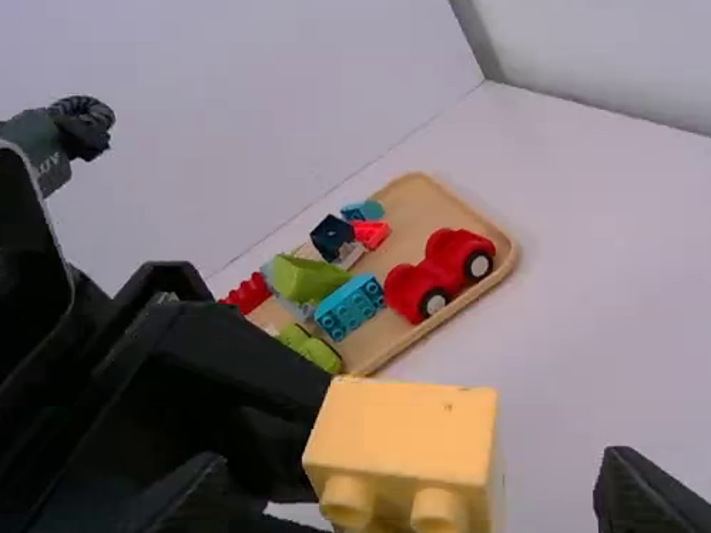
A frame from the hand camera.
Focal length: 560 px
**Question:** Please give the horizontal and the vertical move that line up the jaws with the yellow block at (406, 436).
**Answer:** left: 0.2 centimeters / up: 0.6 centimeters

